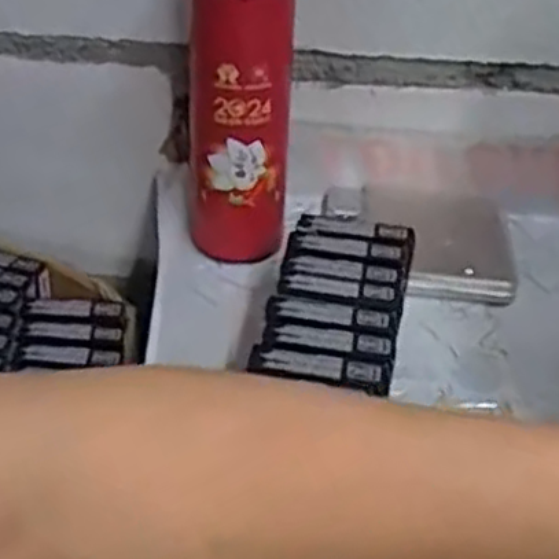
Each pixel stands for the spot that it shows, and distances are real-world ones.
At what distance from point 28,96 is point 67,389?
42.3 centimetres

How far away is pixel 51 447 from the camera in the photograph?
271 millimetres

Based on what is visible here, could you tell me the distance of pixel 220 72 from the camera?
538 mm

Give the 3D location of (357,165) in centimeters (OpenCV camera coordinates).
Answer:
(5.9, -8.6, 67.8)

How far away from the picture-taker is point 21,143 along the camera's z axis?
0.686 metres

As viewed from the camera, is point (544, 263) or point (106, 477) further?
point (544, 263)

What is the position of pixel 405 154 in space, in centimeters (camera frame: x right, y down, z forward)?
(9.3, -9.2, 66.4)

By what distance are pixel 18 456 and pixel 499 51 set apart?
0.475 m

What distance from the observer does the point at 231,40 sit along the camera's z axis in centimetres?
52.4

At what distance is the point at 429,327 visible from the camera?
1.943 feet

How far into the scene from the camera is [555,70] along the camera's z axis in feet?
2.077

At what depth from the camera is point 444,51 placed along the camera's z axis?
0.630 m

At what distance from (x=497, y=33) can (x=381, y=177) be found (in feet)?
0.447

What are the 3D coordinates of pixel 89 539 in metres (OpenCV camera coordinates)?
(-0.056, 0.076, 0.277)

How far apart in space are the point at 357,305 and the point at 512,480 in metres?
0.240

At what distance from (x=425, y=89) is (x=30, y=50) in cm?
28.4

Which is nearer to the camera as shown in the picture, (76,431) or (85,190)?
(76,431)

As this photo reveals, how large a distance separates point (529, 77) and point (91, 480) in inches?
18.88

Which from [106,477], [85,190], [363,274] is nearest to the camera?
[106,477]

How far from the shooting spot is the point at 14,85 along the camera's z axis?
2.123 feet

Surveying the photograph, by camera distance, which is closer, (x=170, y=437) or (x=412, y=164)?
(x=170, y=437)

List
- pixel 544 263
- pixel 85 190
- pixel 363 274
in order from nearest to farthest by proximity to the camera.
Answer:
1. pixel 363 274
2. pixel 544 263
3. pixel 85 190

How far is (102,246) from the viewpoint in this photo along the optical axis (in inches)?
29.08
